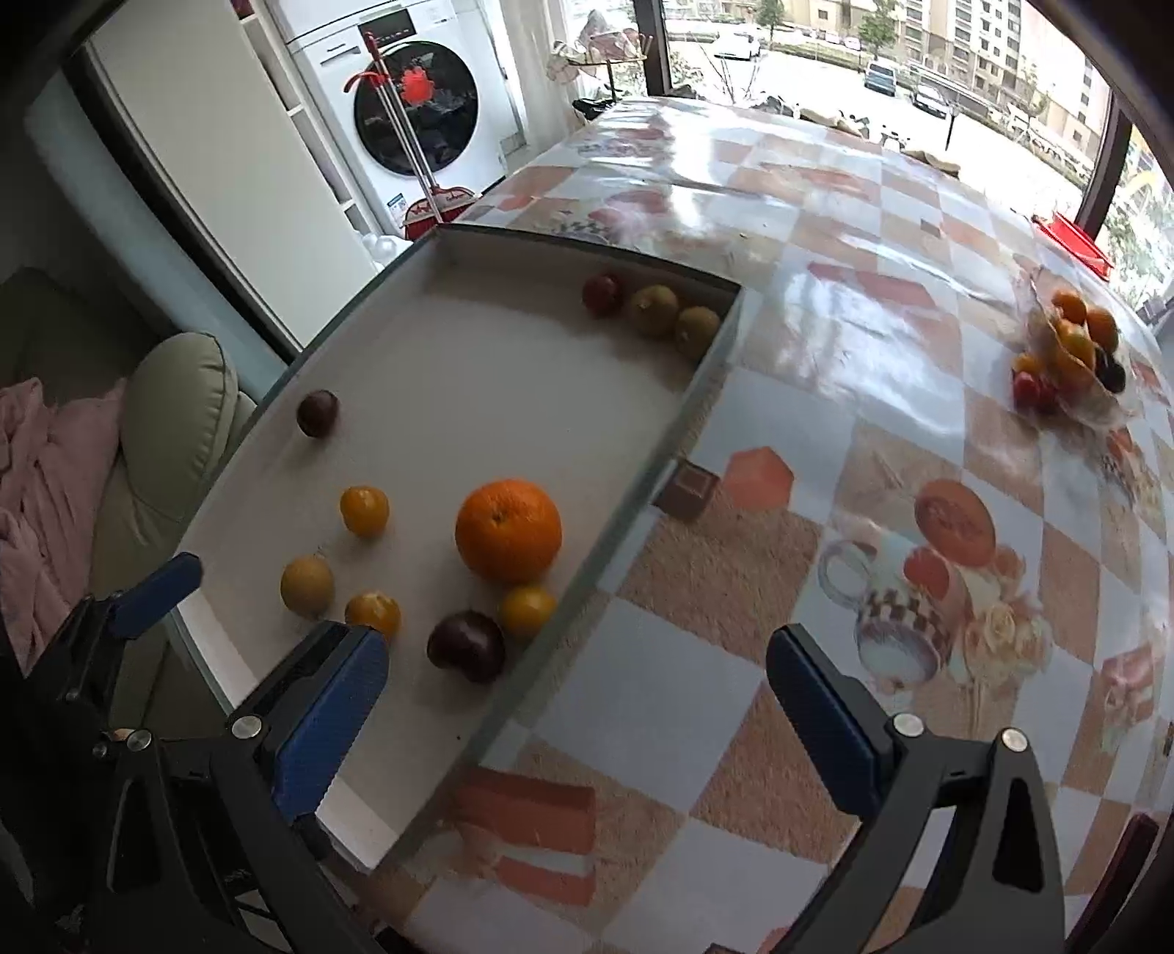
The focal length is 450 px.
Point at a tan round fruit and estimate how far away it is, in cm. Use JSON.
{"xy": [307, 581], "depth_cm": 16.7}
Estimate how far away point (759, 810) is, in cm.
12.8
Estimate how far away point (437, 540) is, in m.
0.190
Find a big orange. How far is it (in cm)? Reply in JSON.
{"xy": [507, 525], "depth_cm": 15.2}
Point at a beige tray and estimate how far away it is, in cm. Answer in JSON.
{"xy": [470, 369], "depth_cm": 23.1}
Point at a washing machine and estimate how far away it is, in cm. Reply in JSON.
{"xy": [462, 127], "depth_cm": 108.5}
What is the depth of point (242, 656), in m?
0.181
